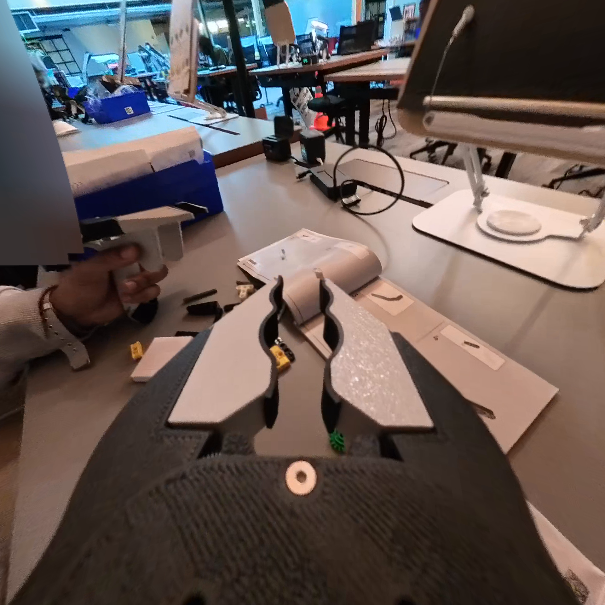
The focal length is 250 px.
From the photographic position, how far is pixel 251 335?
3.59 inches

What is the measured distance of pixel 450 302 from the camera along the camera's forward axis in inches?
11.06

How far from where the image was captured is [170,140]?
400 mm

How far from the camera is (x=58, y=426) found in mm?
234

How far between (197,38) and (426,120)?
3.342 ft

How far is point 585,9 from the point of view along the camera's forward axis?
0.199 m

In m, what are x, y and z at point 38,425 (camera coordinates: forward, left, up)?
(0.237, 0.246, -0.115)

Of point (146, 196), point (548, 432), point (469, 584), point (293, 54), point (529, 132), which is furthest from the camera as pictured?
point (293, 54)

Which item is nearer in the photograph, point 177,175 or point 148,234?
point 148,234

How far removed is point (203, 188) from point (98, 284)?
275 millimetres

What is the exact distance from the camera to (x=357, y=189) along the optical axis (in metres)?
0.515

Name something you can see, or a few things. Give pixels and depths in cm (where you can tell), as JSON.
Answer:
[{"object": "flat white plate", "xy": [160, 358]}, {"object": "looped black cable", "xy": [366, 183]}, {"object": "blue bin", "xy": [147, 190], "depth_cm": 41.3}, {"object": "booklet", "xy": [314, 255], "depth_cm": 33.0}, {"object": "green gear", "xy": [337, 442]}]

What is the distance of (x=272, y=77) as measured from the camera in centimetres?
256.2

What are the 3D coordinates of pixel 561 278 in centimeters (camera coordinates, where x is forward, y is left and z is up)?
(28.1, -28.6, 2.7)

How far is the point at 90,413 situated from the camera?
0.783 feet

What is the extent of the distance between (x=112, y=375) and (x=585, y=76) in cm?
50.1

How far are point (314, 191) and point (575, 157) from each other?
393mm

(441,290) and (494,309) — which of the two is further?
(441,290)
